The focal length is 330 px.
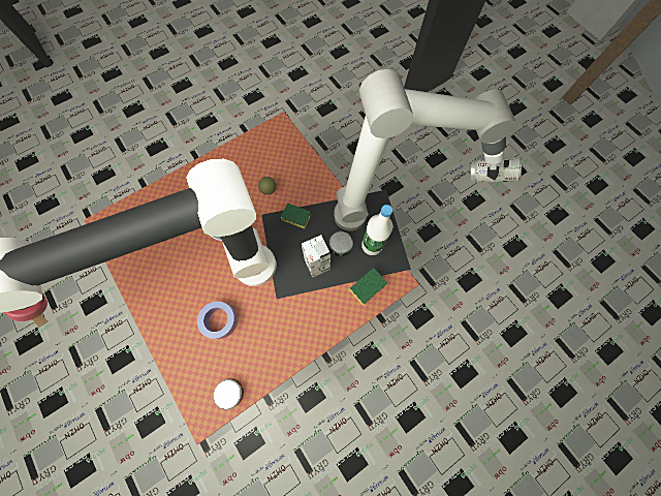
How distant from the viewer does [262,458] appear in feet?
5.30

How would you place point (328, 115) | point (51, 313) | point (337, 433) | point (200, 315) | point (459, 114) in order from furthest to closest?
point (328, 115) → point (51, 313) → point (337, 433) → point (200, 315) → point (459, 114)

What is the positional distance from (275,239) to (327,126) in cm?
130.3

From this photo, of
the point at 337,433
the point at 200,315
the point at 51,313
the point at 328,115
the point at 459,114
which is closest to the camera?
the point at 459,114

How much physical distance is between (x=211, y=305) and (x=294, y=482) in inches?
42.86

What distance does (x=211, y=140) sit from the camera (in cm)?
217.5

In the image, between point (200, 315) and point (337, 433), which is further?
point (337, 433)

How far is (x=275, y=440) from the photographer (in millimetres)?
1640

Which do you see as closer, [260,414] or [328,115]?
[260,414]

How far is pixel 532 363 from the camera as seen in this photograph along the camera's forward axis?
5.800 ft

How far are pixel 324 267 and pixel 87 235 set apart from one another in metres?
0.64

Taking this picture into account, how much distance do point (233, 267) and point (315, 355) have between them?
388 millimetres

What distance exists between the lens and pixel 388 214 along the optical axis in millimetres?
898

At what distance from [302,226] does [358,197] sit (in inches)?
10.65

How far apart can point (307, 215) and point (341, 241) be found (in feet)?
0.51

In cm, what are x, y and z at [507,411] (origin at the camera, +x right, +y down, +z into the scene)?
(90.3, 83.4, 169.3)

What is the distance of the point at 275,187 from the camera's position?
1.21 metres

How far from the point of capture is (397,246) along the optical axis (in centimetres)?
118.8

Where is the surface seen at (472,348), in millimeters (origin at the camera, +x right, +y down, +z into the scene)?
(764, 542, 1787)

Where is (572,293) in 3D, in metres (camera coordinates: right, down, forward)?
(1.375, 0.261, 1.887)

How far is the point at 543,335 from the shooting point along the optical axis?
71.40 inches

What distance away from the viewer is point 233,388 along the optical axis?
1.00m
